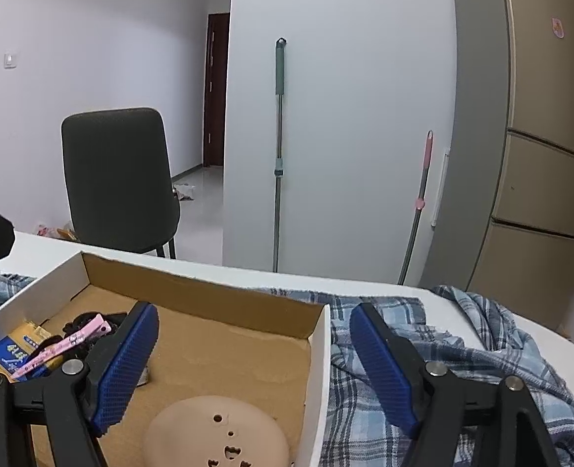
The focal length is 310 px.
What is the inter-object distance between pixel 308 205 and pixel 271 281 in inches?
38.98

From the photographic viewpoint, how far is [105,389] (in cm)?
6.3

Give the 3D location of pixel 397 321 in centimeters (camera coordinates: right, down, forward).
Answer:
(11.3, 8.7, 28.3)

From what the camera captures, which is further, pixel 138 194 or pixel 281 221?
pixel 281 221

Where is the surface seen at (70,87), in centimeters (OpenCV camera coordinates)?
(-145.9, -100.6, 152.2)

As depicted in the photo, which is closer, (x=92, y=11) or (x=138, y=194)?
(x=138, y=194)

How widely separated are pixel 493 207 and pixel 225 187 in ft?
3.49

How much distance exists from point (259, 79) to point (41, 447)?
128.0 centimetres

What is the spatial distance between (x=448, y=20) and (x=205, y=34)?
347.7cm

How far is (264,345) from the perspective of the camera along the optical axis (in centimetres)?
23.3

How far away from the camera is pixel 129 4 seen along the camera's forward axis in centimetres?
179.7

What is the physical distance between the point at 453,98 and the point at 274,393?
50.11 inches

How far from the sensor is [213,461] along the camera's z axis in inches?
5.02

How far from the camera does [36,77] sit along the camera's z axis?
47.28 inches

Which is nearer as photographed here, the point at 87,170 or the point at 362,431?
the point at 362,431

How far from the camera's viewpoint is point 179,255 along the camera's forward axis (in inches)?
76.65

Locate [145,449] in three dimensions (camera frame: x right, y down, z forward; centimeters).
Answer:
(-7.3, 12.1, 12.4)

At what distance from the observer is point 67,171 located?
798 mm

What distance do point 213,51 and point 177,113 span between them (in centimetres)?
110.5

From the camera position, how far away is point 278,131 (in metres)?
1.19

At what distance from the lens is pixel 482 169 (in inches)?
31.50

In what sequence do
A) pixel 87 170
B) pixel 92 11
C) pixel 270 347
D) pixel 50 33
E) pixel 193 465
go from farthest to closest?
1. pixel 92 11
2. pixel 50 33
3. pixel 87 170
4. pixel 270 347
5. pixel 193 465

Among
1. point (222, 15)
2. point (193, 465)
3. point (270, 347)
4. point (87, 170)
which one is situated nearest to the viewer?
point (193, 465)
